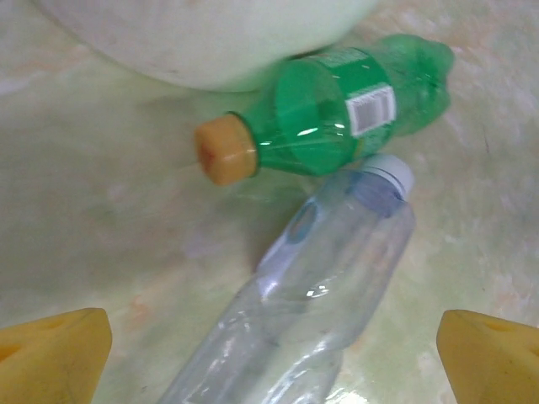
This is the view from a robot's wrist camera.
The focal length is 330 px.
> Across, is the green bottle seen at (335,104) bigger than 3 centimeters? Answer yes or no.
Yes.
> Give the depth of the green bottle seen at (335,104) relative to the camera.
14.9 centimeters.
